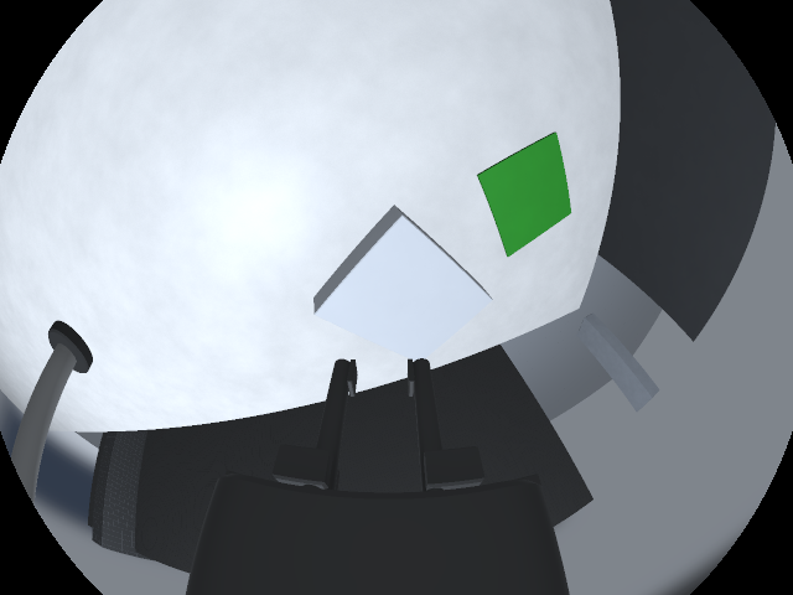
sideways and vertical correction to aim the gripper at the tile @ x=527, y=192?
13.5 centimeters right, 7.5 centimeters up
sideways and vertical correction to aim the gripper at the point at x=265, y=374?
14.9 centimeters left, 12.4 centimeters down
sideways and vertical correction to aim the gripper at the point at x=591, y=231?
27.1 centimeters right, 3.6 centimeters up
sideways and vertical correction to aim the gripper at the point at x=409, y=174?
1.9 centimeters right, 8.5 centimeters up
Is the gripper more to the left than the box @ x=400, y=290 is? Write 1 for yes and 0 for no.
1
